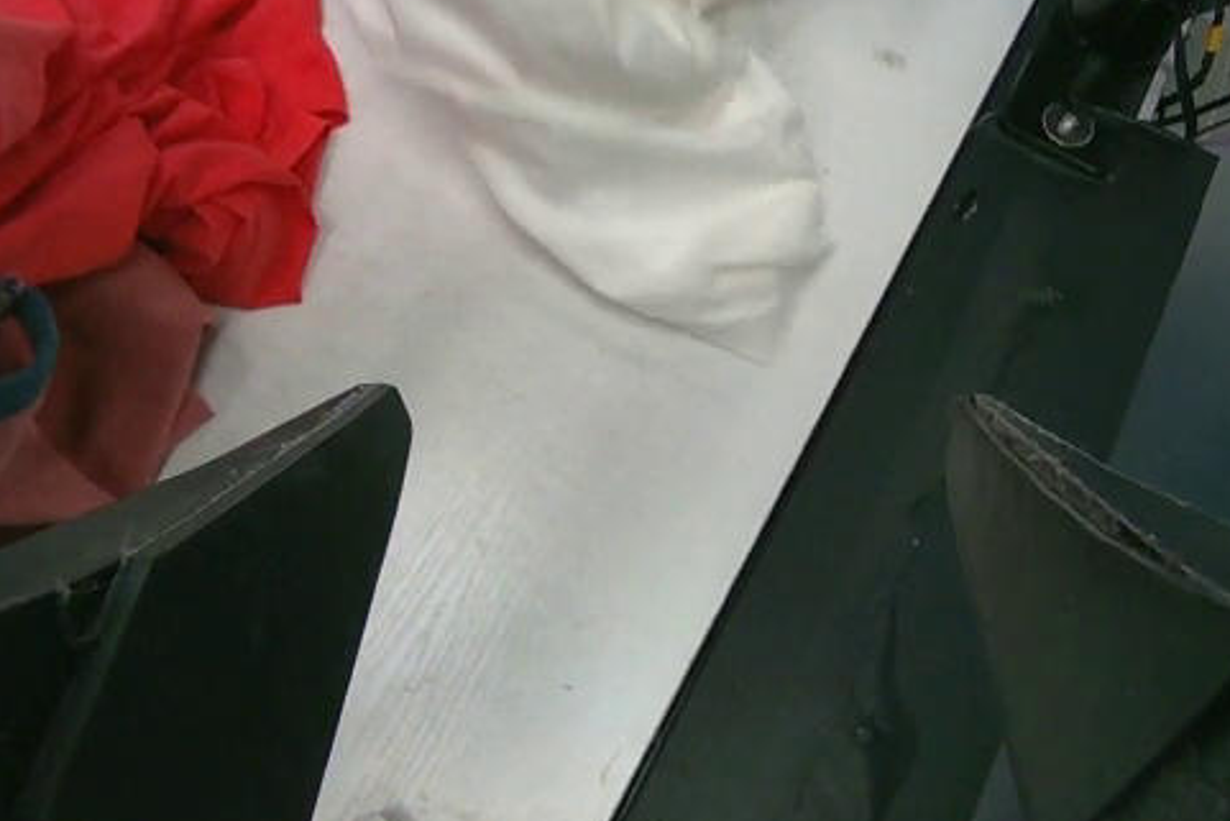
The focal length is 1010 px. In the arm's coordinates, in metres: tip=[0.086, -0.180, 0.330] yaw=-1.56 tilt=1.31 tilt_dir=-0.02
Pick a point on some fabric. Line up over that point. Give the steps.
Fabric: pixel (129, 80)
Going straight down, the gripper lands at: (611, 633)
Offset right in the image ≈ -0.221 m
Offset up in the image ≈ 0.212 m
Image right, in the arm's axes = (cos(yaw), sin(yaw)) = (cos(-1.56), sin(-1.56)) = (0.011, -1.000)
Image up, in the arm's axes = (-sin(yaw), cos(yaw)) = (1.000, 0.011)
Move = offset right * image right + offset up * image up = -0.221 * (0.011, -1.000) + 0.212 * (1.000, 0.011) = (0.210, 0.223) m
Goal = tip + move = (0.086, -0.180) + (0.210, 0.223) = (0.296, 0.043) m
Length of the move = sqrt(0.210^2 + 0.223^2) = 0.306 m
Lined up before moving (within 0.02 m)? 0.306 >= 0.02, so no
